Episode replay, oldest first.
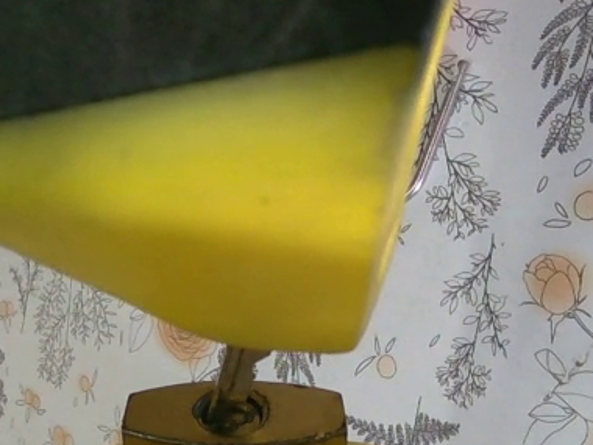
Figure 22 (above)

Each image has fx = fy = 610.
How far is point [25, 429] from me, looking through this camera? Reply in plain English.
I'd say 35.9 cm.
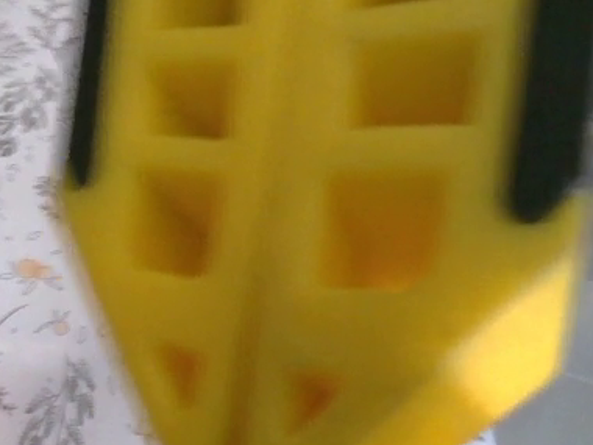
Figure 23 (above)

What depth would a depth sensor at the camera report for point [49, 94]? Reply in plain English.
It's roughly 43.1 cm from the lens.
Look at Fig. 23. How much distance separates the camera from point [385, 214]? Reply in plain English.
5.5 cm or so.
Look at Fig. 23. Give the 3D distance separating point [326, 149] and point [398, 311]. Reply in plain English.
Best guess: 1.5 cm.
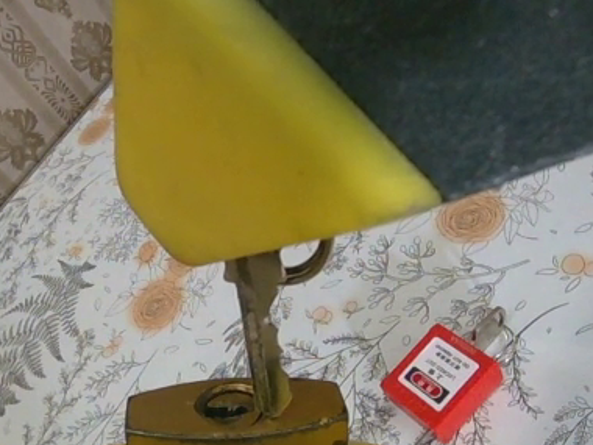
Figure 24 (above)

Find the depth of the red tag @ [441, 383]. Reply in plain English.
Looks like 30.1 cm.
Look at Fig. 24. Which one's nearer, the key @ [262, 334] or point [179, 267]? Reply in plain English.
Should be the key @ [262, 334].
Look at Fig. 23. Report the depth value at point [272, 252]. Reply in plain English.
Depth: 5.4 cm.
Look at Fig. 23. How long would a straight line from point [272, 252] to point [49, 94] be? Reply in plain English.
Looks like 42.8 cm.
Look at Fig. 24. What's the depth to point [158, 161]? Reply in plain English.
The camera is 6.3 cm from point [158, 161].
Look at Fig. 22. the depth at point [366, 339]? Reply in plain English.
It's roughly 23.6 cm from the lens.
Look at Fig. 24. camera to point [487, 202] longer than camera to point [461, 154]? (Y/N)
Y
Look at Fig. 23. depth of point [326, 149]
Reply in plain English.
5.3 cm.
